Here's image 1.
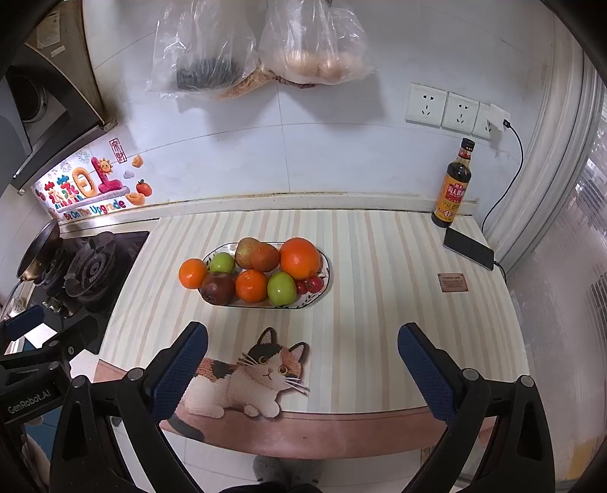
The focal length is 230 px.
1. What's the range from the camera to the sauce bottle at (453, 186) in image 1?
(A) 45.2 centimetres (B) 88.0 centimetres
(A) 45.2 centimetres
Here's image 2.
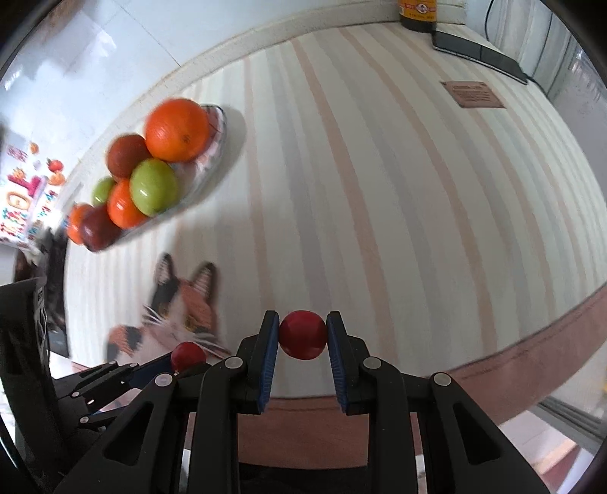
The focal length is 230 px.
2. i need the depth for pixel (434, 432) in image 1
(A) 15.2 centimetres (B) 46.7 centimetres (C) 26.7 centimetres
(C) 26.7 centimetres
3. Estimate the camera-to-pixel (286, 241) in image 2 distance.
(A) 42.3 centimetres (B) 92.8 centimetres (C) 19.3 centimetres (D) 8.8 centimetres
(C) 19.3 centimetres
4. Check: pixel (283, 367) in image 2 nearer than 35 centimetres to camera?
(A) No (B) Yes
(B) Yes
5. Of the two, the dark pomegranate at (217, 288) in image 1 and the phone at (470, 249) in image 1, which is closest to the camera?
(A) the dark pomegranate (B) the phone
(A) the dark pomegranate
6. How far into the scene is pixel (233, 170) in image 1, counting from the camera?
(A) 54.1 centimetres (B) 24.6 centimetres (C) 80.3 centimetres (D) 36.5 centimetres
(A) 54.1 centimetres
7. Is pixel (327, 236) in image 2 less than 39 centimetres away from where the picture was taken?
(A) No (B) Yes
(B) Yes
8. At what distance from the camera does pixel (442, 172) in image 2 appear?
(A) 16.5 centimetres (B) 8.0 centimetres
(A) 16.5 centimetres
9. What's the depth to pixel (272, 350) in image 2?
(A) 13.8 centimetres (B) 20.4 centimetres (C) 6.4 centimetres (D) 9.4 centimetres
(D) 9.4 centimetres
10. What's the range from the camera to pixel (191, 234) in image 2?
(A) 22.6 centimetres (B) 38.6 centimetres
(A) 22.6 centimetres
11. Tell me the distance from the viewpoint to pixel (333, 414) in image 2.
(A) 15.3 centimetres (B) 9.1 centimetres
(A) 15.3 centimetres
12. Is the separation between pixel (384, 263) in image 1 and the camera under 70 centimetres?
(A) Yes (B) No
(A) Yes
